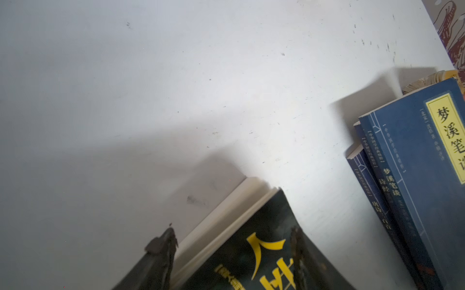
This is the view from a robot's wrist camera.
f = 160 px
The blue book @ (414, 130) lies roughly 22cm from the fingertips.
